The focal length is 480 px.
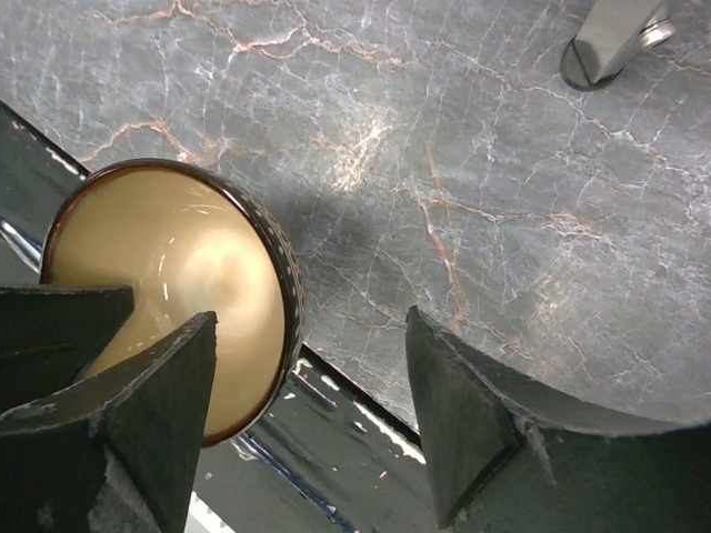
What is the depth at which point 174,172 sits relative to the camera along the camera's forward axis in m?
0.172

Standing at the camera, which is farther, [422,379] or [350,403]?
[350,403]

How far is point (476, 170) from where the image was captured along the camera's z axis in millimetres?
221

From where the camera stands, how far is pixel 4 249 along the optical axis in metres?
0.301

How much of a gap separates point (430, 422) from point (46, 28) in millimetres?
324

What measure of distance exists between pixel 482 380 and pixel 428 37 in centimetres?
18.0

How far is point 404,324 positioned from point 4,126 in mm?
289

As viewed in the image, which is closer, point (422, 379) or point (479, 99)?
point (422, 379)

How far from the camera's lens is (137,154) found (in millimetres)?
271

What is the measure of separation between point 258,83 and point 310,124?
37 millimetres

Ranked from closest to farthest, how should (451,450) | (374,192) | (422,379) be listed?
(451,450)
(422,379)
(374,192)

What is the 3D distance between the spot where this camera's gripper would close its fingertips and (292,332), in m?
0.016

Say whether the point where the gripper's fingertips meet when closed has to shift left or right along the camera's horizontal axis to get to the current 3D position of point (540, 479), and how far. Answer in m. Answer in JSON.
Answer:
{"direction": "right", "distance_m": 0.038}

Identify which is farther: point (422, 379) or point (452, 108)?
point (452, 108)

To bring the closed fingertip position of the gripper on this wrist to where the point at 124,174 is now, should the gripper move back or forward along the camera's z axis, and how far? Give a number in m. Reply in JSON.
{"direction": "forward", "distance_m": 0.023}

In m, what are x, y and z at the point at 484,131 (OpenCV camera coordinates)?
(0.057, -0.060, 0.218)

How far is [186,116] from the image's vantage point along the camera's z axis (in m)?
0.259

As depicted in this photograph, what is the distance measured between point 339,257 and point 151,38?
0.164m

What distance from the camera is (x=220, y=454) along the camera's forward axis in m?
0.269

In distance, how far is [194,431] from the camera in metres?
0.116

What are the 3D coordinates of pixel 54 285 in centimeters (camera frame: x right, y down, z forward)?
(-11.8, 0.8, 17.9)

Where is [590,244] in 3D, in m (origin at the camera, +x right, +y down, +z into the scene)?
(0.099, -0.009, 0.211)

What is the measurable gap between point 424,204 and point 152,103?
0.542 feet

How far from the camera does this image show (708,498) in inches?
1.66

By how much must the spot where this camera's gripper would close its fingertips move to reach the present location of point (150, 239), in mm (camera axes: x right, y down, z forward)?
(-75, -29, 54)

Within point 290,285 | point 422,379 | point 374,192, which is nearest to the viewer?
point 422,379

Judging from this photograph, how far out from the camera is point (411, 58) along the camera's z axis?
0.224 m
